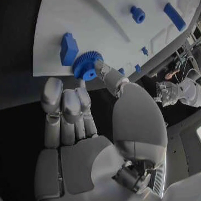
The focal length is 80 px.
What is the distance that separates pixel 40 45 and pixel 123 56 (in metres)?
0.179

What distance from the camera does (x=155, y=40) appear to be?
145mm

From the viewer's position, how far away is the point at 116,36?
4.14 inches

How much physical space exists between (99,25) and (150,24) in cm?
10.9

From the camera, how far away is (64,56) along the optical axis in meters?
0.065

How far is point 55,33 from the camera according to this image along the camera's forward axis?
59 mm

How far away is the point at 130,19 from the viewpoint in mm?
75

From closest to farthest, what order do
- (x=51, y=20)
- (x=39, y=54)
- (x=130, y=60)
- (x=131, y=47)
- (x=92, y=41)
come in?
(x=51, y=20) → (x=39, y=54) → (x=92, y=41) → (x=131, y=47) → (x=130, y=60)

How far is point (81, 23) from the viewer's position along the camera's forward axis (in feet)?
0.210

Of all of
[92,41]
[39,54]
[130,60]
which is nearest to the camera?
[39,54]

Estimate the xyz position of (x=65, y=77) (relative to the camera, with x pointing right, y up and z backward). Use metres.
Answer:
(-0.077, 0.041, -0.149)

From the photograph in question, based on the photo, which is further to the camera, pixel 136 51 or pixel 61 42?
pixel 136 51

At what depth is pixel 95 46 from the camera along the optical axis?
108 mm

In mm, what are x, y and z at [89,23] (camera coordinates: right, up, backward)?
(-12, 72, -69)

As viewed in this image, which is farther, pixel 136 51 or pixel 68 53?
pixel 136 51

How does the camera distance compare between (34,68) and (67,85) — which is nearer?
(34,68)

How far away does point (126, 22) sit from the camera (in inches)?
2.98

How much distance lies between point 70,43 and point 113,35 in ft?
0.240

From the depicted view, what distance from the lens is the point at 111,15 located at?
0.201ft

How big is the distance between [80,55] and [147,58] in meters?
0.283

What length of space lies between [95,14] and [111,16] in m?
0.023

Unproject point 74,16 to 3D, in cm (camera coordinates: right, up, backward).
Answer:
(-2.6, 6.8, -5.4)

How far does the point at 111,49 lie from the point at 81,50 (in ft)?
0.205
